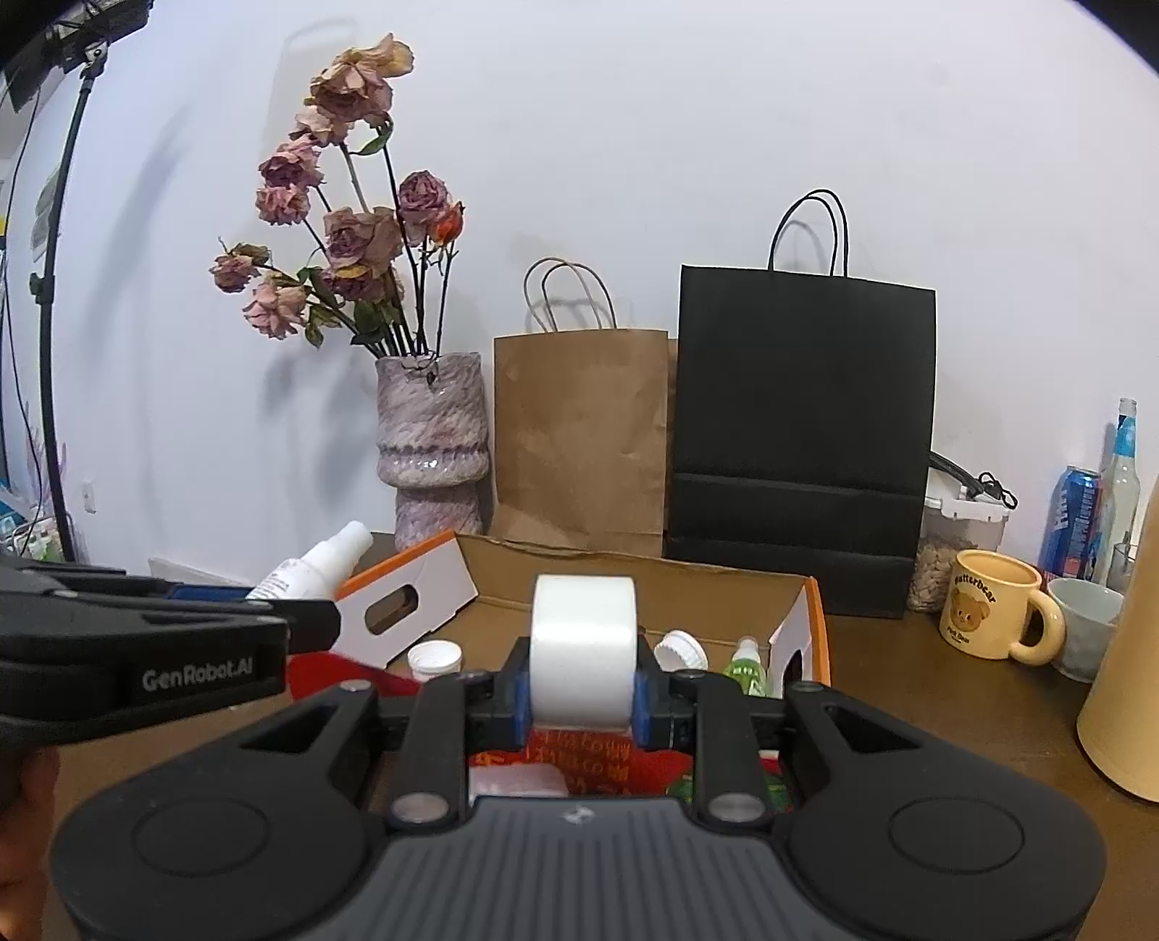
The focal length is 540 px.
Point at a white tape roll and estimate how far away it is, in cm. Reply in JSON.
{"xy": [581, 664], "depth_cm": 11.5}
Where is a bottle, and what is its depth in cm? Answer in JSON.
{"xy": [311, 576], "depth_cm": 18.4}
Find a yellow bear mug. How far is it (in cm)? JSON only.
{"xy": [992, 596], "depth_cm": 36.9}
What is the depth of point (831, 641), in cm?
43.8
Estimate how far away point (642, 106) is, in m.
0.499
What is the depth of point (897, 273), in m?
0.483
